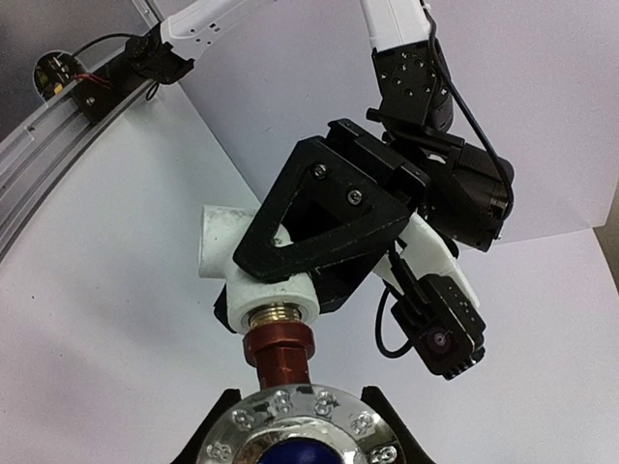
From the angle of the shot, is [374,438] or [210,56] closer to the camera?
[374,438]

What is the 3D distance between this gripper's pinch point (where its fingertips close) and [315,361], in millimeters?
844

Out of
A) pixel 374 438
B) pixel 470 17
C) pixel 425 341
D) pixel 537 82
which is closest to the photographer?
pixel 374 438

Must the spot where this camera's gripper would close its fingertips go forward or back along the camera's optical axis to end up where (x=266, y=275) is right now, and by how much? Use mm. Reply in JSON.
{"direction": "forward", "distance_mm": 25}

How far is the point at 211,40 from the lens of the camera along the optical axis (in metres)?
0.394

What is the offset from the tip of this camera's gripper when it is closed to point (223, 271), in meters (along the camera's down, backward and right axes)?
(-0.035, -0.044, -0.035)

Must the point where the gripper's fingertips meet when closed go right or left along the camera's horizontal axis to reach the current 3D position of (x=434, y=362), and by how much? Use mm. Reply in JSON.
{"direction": "right", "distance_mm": 68}

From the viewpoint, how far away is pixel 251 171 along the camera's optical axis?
81.6cm

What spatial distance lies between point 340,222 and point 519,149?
0.699 metres

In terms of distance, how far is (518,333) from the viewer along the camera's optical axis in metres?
0.691

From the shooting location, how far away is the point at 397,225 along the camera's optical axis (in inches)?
5.79

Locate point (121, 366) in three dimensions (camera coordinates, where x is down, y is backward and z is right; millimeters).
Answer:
(195, -411, -264)

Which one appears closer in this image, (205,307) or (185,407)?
(185,407)

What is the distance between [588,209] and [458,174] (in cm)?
83.0

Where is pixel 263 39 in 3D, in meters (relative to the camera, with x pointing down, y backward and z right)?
(-0.368, -0.558, -0.074)

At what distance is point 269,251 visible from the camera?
0.124 metres

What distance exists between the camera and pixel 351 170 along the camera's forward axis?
0.510 ft

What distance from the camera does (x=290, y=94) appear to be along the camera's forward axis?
0.644m

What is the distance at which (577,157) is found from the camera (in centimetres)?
59.5

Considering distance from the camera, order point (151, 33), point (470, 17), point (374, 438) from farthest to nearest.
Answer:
point (470, 17)
point (151, 33)
point (374, 438)

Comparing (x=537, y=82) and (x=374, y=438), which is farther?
(x=537, y=82)

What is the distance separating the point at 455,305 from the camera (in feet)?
0.505

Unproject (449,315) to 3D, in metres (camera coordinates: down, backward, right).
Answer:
(0.041, -0.152, 0.073)

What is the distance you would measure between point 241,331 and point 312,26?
0.576m

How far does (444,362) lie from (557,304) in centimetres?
80.2

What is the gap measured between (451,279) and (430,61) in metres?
0.166

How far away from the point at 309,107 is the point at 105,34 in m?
0.428
